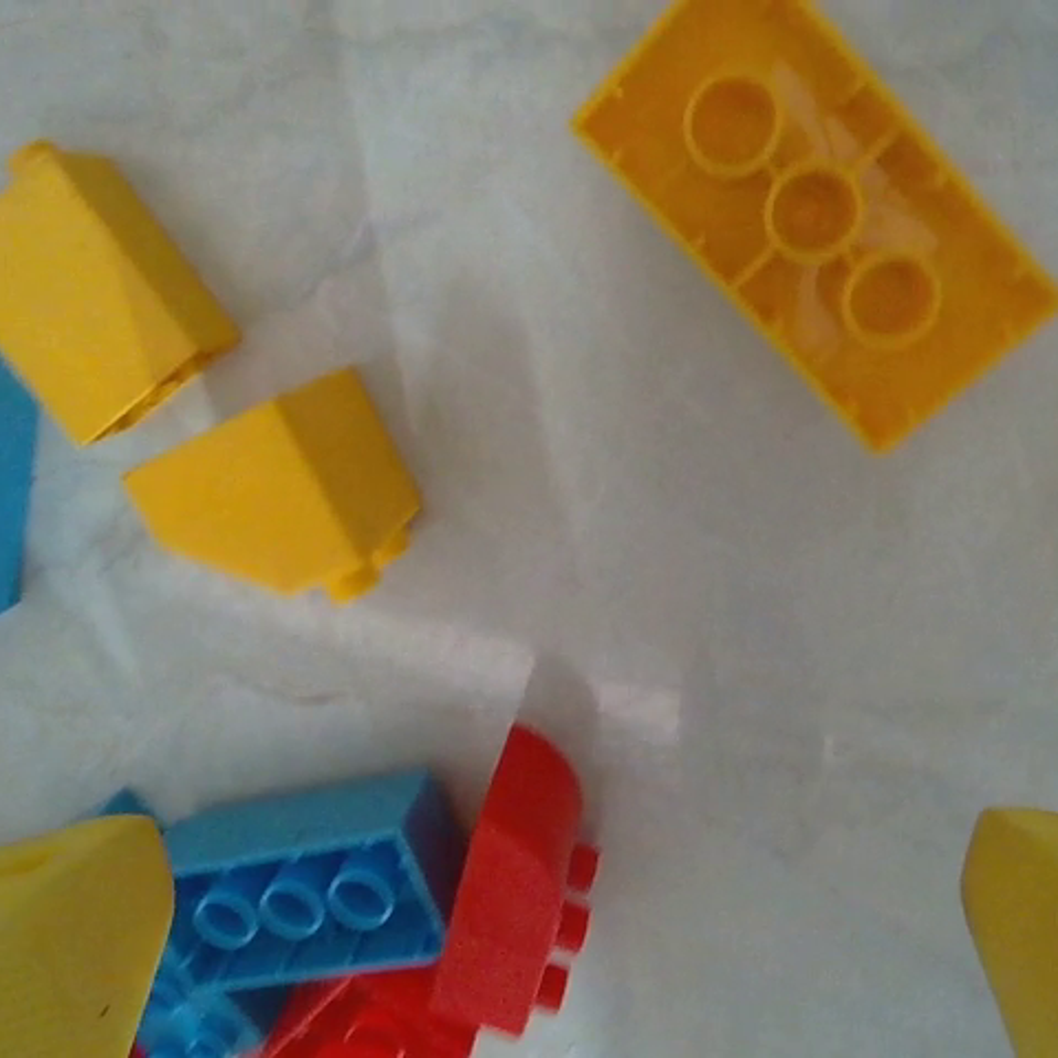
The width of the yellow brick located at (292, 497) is 3.9 cm.
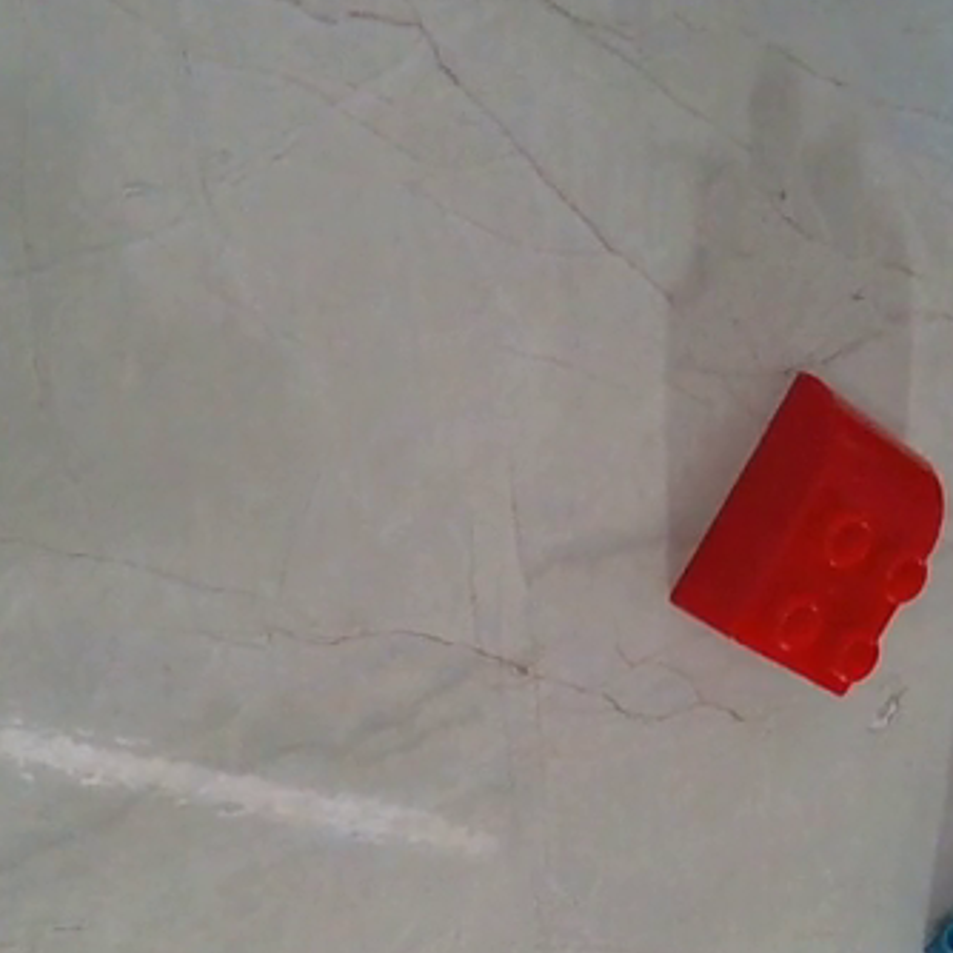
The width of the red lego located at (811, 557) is 3.7 cm.
